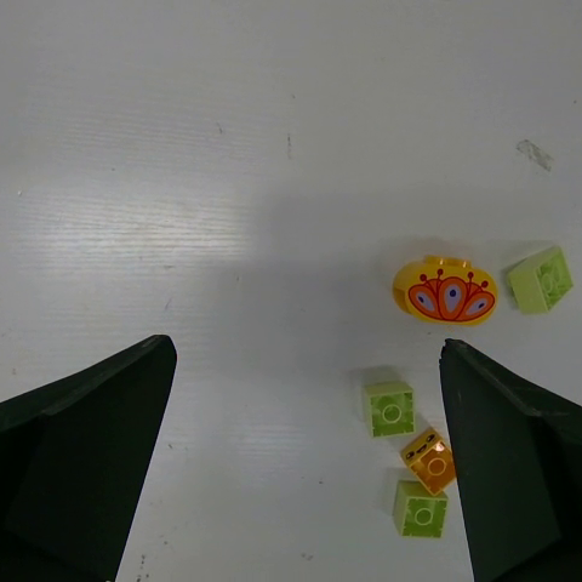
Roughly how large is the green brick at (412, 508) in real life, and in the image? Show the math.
Physical span ≈ 3.6 cm
Opposite edges: (394, 506), (445, 514)
Span in the image = √((445 - 394)² + (514 - 506)²) = 52 px
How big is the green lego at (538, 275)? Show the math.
Physical span ≈ 3.8 cm
Opposite edges: (531, 257), (552, 307)
Span in the image = √((552 - 531)² + (307 - 257)²) = 54 px
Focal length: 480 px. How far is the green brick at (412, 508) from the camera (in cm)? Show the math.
Distance from the camera = focal length × physical span / span in the image = 480 × 3.6 / 52 = 33.2 cm
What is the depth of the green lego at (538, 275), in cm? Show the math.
Distance from the camera = focal length × physical span / span in the image = 480 × 3.8 / 54 = 33.8 cm
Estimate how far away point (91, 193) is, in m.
0.303
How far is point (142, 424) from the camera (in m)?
0.126
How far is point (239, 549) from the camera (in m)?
0.345
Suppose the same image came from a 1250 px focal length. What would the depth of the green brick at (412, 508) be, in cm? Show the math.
Distance from the camera = focal length × physical span / span in the image = 1250 × 3.6 / 52 = 86.5 cm
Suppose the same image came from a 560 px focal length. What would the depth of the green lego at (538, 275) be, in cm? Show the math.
Distance from the camera = focal length × physical span / span in the image = 560 × 3.8 / 54 = 39.4 cm
